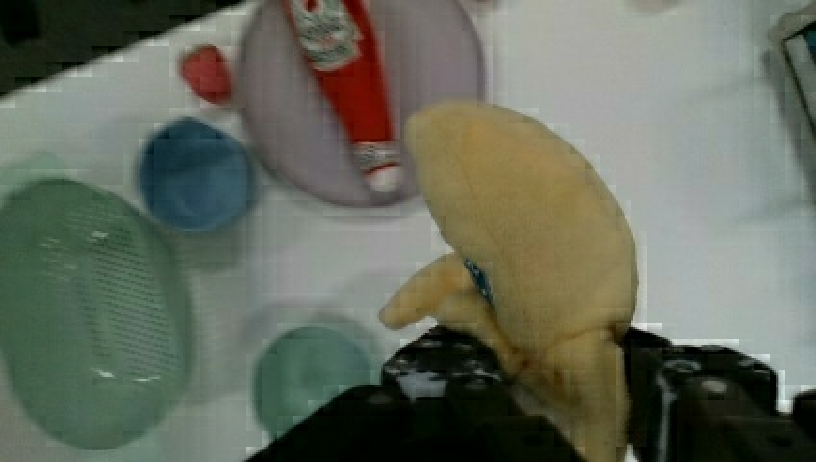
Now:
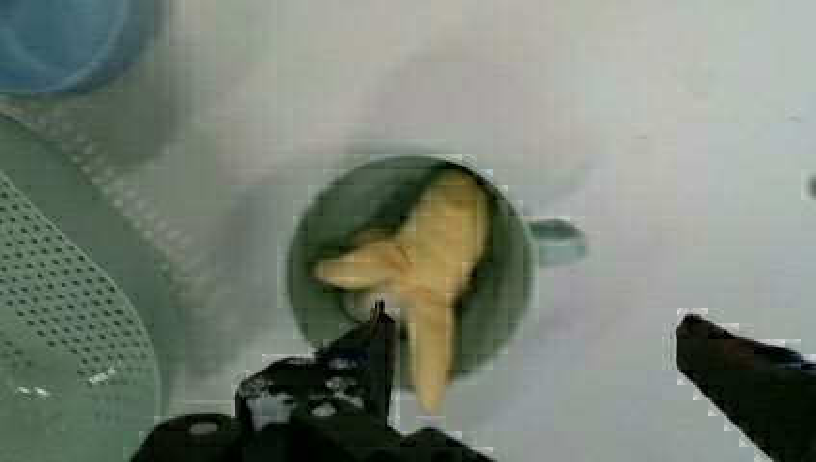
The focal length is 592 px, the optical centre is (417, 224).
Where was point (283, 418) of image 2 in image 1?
on the gripper
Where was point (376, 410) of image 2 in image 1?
on the gripper
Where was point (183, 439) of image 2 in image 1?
on the gripper
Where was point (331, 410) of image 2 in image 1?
on the gripper
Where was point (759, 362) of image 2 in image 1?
on the gripper
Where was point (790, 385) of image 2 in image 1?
on the gripper
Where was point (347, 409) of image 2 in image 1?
on the gripper
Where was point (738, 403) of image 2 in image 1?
on the gripper
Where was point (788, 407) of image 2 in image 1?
on the gripper
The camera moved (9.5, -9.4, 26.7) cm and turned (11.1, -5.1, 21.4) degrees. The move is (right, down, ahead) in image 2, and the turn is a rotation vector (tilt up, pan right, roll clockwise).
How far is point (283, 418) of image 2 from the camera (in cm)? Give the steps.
In image 1: it moves with the camera, so can't triangulate
Depth ≈ 10.4 cm
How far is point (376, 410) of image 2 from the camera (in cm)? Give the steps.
In image 1: it moves with the camera, so can't triangulate
Depth ≈ 11.6 cm
